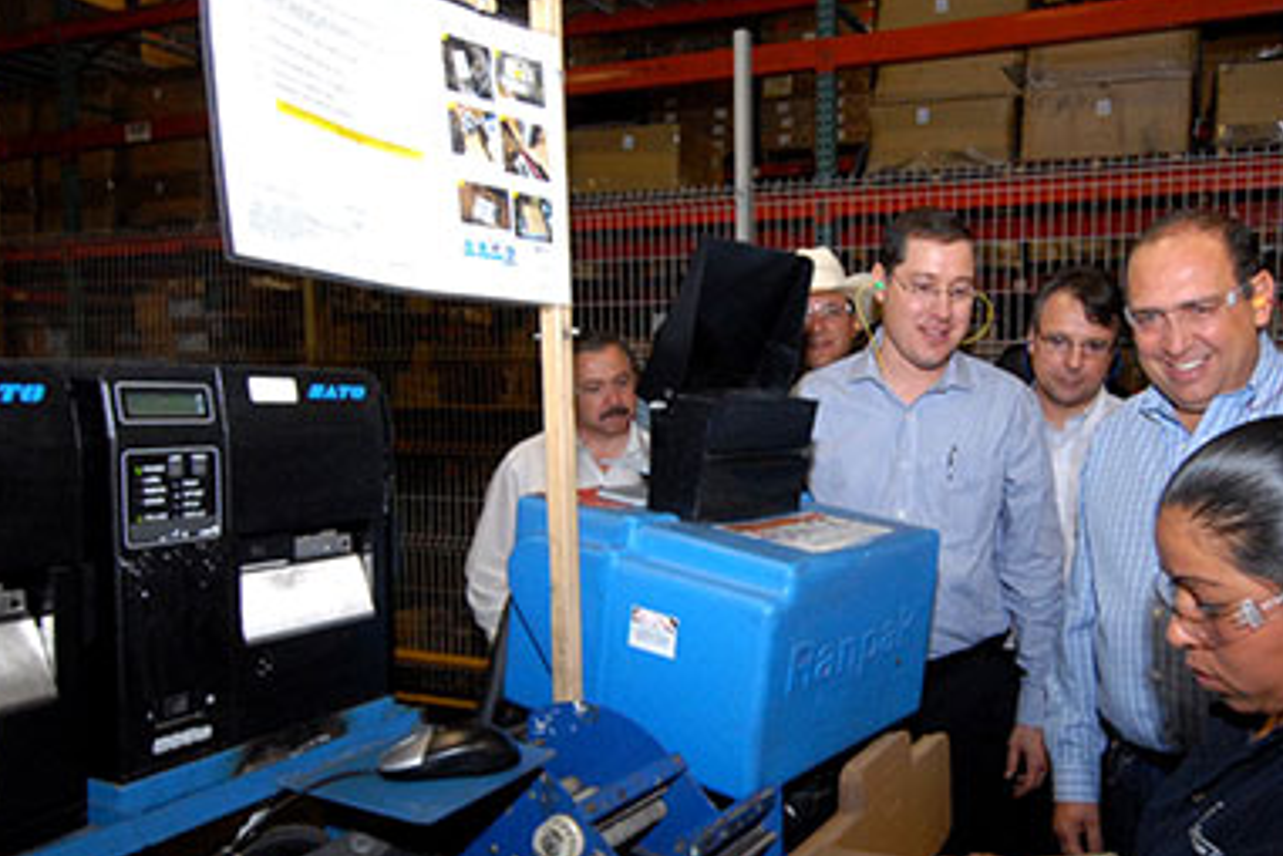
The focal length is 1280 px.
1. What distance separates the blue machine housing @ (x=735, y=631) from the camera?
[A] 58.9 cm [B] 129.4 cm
B
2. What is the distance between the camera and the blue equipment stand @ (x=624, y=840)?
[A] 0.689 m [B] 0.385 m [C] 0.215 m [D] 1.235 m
D
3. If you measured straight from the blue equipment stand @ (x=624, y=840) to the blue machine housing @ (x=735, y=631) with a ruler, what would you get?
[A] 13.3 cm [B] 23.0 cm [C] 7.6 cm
B
